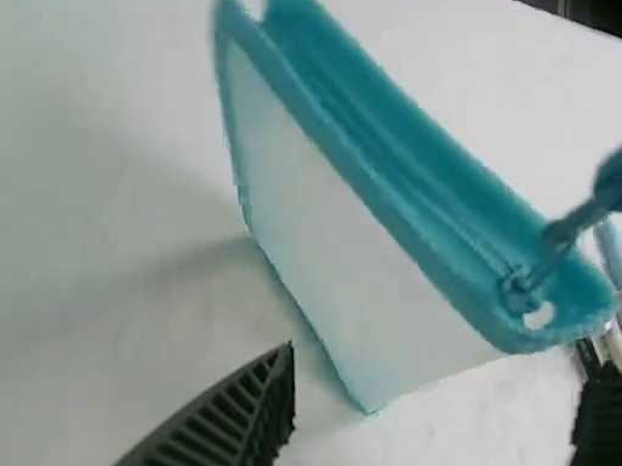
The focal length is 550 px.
Operator: depth from camera for the surface at 279,388
1. 25 centimetres
2. 12 centimetres
3. 17 centimetres
Robot: 2
Operator: depth from camera for the surface at 53,85
1. 31 centimetres
2. 102 centimetres
3. 187 centimetres
4. 56 centimetres
Robot: 1
Operator: depth from camera for the surface at 125,91
1. 15 centimetres
2. 32 centimetres
Robot: 2
Operator: depth from camera for the surface at 182,141
1. 19 centimetres
2. 11 centimetres
3. 31 centimetres
Robot: 3
Operator: depth from camera for the surface at 6,30
1. 8 centimetres
2. 16 centimetres
3. 31 centimetres
Robot: 3
